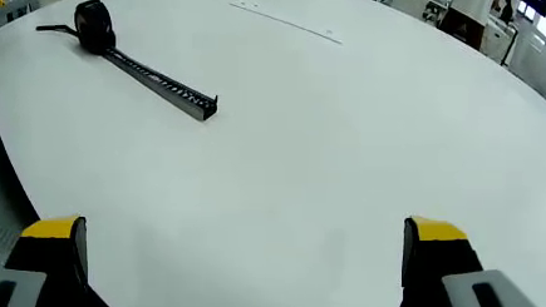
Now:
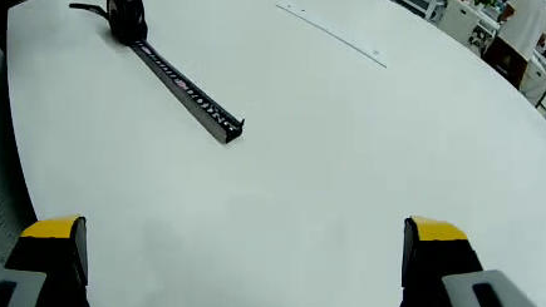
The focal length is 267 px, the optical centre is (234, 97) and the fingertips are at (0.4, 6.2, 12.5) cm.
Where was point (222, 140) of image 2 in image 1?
[200, 118]
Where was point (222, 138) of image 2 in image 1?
[200, 116]
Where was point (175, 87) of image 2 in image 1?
[148, 81]
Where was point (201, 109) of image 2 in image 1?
[176, 95]
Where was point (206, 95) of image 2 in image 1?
[179, 84]
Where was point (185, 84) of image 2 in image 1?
[158, 78]
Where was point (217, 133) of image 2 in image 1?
[194, 112]
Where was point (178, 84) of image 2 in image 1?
[152, 79]
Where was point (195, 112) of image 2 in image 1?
[170, 98]
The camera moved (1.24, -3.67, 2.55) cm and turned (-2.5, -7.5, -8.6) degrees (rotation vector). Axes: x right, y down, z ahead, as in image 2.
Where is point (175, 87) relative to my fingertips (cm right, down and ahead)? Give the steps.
Match in image 1: (148, 81)
Lens distortion: small
Without the rotation = (148, 81) rotated by (2.5, 7.5, 8.6) degrees = (189, 60)
Shift in y = 60 − 87 = -27 px
Pixels from centre = 60 − 97 = -37 px
Depth = (focal length × move down − pixels from centre × move ahead) ÷ shift = (267 × (-3.67) − (-37) × 2.55) ÷ (-27) = (-979.89 − (-94.35)) ÷ (-27) = -885.54 ÷ (-27) = 32.8 cm
Right of the camera ≈ -7.4 cm
Down from the camera ≈ -1.3 cm
Offset = (right, down, depth) − fingertips = (-7.4, -1.3, 32.8) − (0.4, 6.2, 12.5) = (-7.8, -7.5, 20.3) cm
Between the fingers? no
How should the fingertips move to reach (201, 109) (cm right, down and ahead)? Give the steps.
Match in image 1: (176, 95)
Lens distortion: small
Without the rotation = (176, 95) rotated by (2.5, 7.5, 8.6) degrees = (213, 78)
Shift in y = 78 − 109 = -31 px
Pixels from centre = 78 − 97 = -19 px
Depth = (focal length × move down − pixels from centre × move ahead) ÷ shift = (267 × (-3.67) − (-19) × 2.55) ÷ (-31) = (-979.89 − (-48.45)) ÷ (-31) = -931.44 ÷ (-31) = 30.0 cm
Right of the camera = (x − centre x) × depth ÷ focal length = (201 − 234) × 30.0 ÷ 267 = -3.7 cm
Down from the camera = (y − centre y) × depth ÷ focal length = (109 − 97) × 30.0 ÷ 267 = 1.3 cm
Offset = (right, down, depth) − fingertips = (-3.7, 1.3, 30.0) − (0.4, 6.2, 12.5) = (-4.1, -4.9, 17.5) cm
Between the fingers? no
